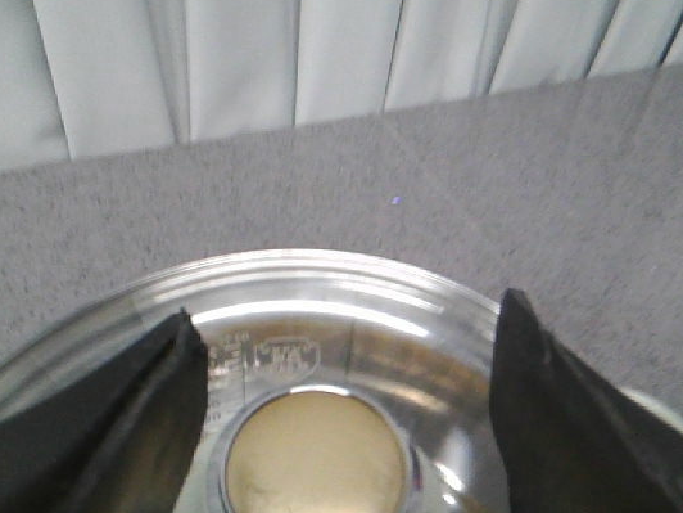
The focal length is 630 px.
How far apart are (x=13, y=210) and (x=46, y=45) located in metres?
0.120

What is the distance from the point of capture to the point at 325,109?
0.583m

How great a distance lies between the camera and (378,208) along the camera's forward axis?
50.2 centimetres

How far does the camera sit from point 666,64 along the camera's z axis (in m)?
0.743

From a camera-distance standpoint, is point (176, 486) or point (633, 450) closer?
point (633, 450)

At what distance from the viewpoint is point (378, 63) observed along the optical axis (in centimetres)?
56.8

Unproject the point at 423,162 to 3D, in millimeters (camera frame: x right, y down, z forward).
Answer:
(73, -84, 555)

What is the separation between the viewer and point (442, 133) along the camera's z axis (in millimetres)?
593

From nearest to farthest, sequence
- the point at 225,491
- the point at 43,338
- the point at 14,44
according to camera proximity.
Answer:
the point at 225,491, the point at 43,338, the point at 14,44

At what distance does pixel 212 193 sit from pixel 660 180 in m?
0.398

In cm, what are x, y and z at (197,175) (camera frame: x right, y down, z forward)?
(-11.7, -6.6, 51.3)

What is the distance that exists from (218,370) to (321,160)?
1.035 ft

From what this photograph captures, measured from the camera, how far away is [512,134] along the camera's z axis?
60.2cm

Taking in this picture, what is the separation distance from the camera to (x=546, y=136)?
1.979 ft

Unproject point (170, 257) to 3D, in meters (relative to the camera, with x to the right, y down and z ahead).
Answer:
(-0.119, 0.001, 0.446)

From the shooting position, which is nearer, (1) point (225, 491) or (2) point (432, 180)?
(1) point (225, 491)

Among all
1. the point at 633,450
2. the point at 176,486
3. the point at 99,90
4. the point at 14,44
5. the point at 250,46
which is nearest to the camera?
the point at 633,450

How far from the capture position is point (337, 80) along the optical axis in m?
0.563

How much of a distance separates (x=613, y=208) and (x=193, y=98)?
0.363 metres

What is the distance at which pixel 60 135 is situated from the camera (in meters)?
0.493

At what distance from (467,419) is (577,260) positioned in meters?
0.270

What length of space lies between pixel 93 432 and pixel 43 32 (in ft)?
1.386

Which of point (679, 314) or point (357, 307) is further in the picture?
point (679, 314)
